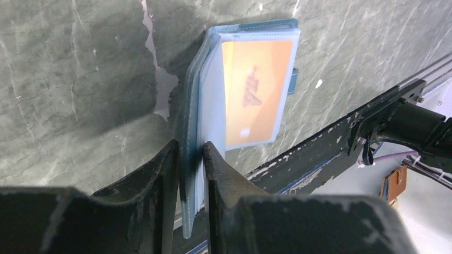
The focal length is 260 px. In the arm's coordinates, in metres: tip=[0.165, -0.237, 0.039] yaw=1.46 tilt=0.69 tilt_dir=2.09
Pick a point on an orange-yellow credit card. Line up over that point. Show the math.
Orange-yellow credit card: at (256, 59)
Going straight down, the gripper lands at: (164, 118)
Gap right in the image ≈ 0.060 m
Gap up in the image ≈ 0.038 m
Image right, in the arm's axes = (cos(yaw), sin(yaw)) = (cos(1.46), sin(1.46)) = (0.111, 0.994)
Image up, in the arm's axes = (-sin(yaw), cos(yaw)) = (-0.994, 0.111)
Move = gap right * image right + gap up * image up = 0.060 * (0.111, 0.994) + 0.038 * (-0.994, 0.111) = (-0.031, 0.064) m
Target = tip + move = (0.165, -0.237) + (-0.031, 0.064) = (0.134, -0.173) m
Length of the move = sqrt((-0.031)^2 + 0.064^2) = 0.071 m
Lined up before the move (within 0.02 m)? 0.071 >= 0.02, so no
